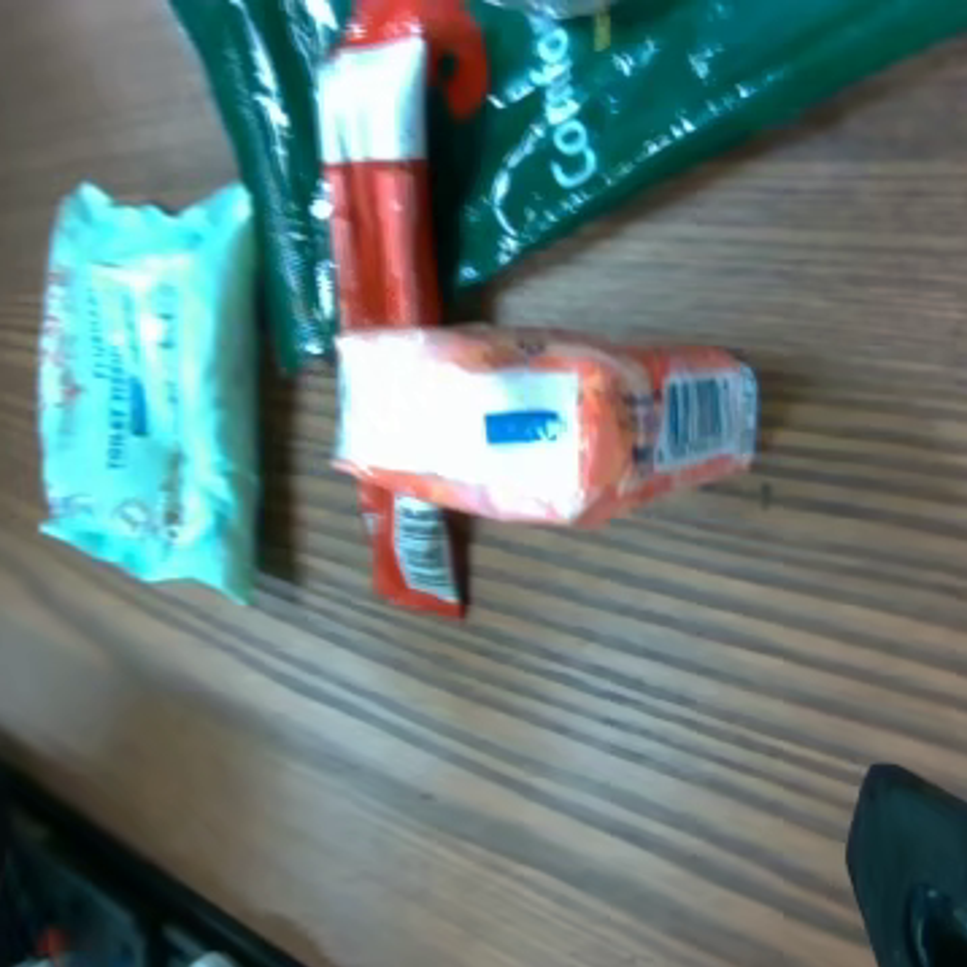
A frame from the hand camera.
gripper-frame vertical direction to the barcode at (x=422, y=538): Down
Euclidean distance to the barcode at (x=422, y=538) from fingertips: 138 millimetres
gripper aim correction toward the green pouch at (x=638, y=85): Right by 41 millimetres, up by 71 millimetres
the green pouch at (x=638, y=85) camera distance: 175 millimetres
